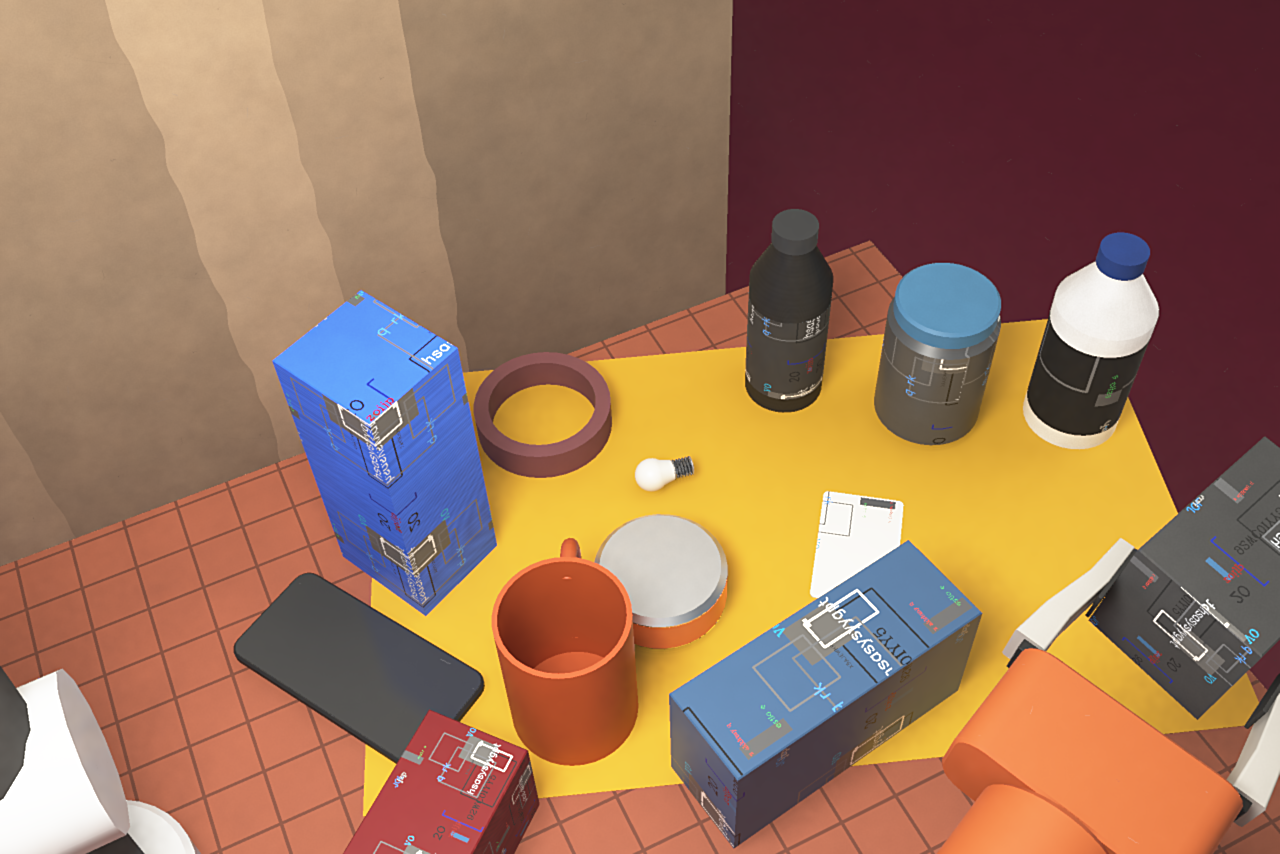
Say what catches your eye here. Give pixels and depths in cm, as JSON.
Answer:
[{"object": "phone", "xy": [355, 665], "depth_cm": 84.0}, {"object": "bottle", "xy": [1092, 346], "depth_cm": 86.3}]

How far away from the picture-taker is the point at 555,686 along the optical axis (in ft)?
2.385

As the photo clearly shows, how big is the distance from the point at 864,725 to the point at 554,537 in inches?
9.99

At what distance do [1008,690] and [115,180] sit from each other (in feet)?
2.547

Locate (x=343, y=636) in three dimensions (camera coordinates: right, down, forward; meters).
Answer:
(-0.188, 0.133, 0.854)

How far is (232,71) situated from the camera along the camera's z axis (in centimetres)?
101.4

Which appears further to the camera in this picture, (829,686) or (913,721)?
(913,721)

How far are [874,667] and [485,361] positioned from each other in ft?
2.362

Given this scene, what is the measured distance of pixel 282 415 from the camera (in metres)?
1.291

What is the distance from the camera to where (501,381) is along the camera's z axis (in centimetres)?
96.8

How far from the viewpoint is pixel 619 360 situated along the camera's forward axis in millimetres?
1007

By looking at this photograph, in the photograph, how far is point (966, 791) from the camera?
62.8 cm

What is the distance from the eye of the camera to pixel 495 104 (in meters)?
1.144

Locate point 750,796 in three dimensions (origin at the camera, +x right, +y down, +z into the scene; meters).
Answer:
(0.059, 0.199, 0.724)

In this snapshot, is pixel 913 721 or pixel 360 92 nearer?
pixel 913 721

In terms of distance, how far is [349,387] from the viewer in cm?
73.5

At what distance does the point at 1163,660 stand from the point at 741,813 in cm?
23.5

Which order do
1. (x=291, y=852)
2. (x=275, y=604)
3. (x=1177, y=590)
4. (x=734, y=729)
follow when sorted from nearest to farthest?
(x=1177, y=590) → (x=734, y=729) → (x=291, y=852) → (x=275, y=604)
